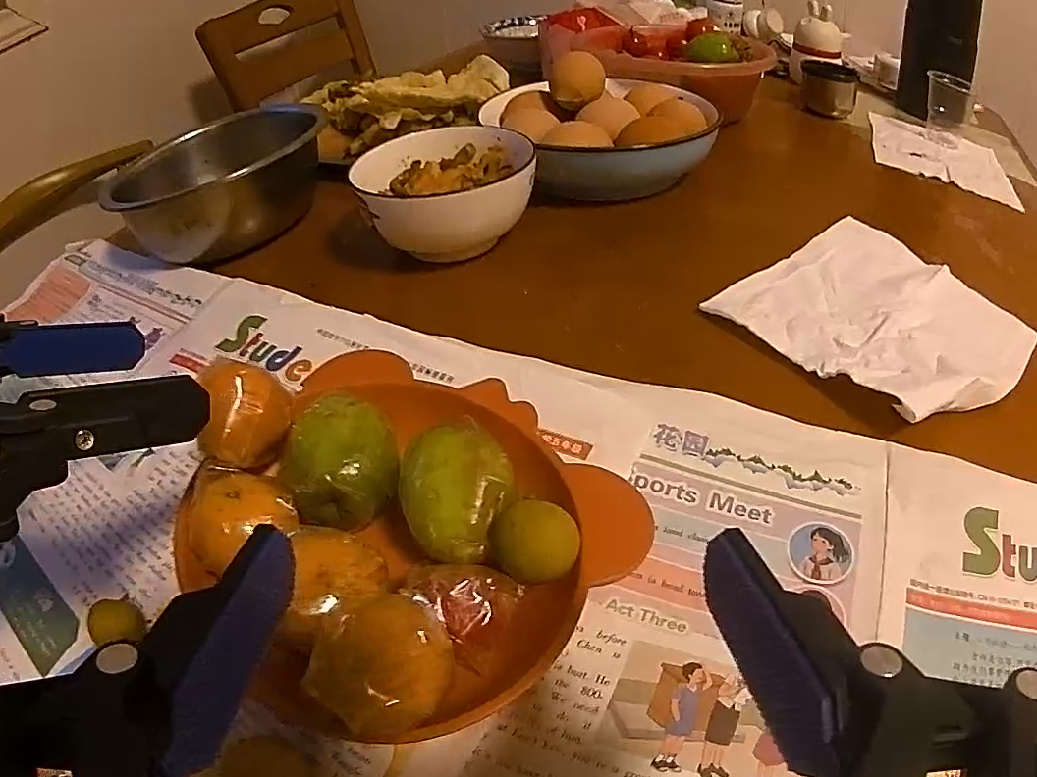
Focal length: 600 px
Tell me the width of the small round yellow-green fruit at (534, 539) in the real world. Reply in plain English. The real width of the small round yellow-green fruit at (534, 539) is roughly 1.1 inches.
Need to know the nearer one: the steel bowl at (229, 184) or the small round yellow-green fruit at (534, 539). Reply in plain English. Between the steel bowl at (229, 184) and the small round yellow-green fruit at (534, 539), the one more in the foreground is the small round yellow-green fruit.
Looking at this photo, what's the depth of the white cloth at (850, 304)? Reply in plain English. The picture puts the white cloth at (850, 304) at a depth of 11.6 inches.
